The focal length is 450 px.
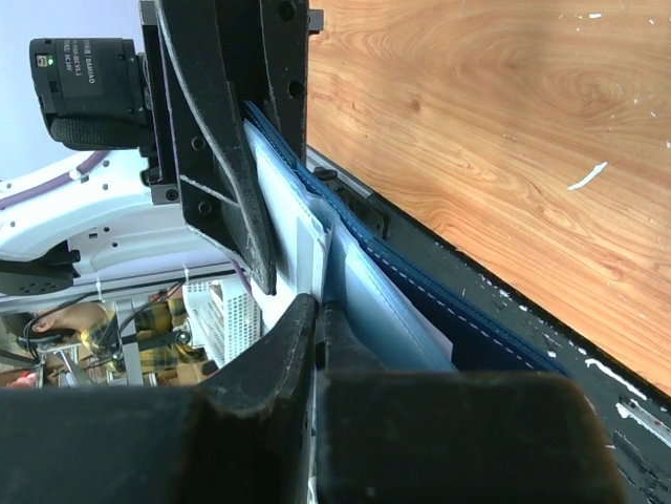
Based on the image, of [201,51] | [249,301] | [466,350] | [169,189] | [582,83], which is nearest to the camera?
[466,350]

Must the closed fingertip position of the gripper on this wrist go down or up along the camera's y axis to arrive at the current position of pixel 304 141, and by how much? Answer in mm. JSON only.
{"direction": "up", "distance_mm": 62}

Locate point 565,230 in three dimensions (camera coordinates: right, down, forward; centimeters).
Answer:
(17.4, -1.6, 33.8)

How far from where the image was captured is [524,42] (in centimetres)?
34.6

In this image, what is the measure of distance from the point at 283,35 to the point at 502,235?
279 millimetres

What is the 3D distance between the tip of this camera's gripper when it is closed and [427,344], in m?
0.05

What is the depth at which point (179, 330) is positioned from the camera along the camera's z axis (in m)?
1.52

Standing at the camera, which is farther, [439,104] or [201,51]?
[439,104]

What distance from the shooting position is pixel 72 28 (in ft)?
2.09

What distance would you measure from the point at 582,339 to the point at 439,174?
7.95 inches

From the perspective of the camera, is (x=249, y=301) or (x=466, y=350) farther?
(x=249, y=301)

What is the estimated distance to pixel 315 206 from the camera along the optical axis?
0.455ft

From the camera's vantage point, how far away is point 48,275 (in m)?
0.43

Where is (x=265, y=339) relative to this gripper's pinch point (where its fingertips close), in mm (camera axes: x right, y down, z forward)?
(-11, 3, -43)

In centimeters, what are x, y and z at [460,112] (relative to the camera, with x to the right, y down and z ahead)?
(11.7, -12.9, 41.7)

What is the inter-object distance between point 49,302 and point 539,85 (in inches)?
32.03

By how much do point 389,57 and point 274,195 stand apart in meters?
0.41

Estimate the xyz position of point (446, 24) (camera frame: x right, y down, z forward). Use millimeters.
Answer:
(104, -213, 418)

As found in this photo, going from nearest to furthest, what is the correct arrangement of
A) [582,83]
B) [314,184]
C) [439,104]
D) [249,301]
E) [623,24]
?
[314,184], [623,24], [582,83], [439,104], [249,301]

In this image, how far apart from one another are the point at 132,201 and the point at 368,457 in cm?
36.9

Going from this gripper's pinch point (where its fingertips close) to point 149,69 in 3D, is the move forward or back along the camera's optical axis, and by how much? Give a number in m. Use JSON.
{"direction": "forward", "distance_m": 0.045}

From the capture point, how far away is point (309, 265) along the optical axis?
14.1cm

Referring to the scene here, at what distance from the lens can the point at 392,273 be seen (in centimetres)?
12.1

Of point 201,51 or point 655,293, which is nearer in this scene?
point 201,51

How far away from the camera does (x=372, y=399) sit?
0.03m

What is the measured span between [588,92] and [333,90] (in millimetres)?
382

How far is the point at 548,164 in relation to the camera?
343 mm
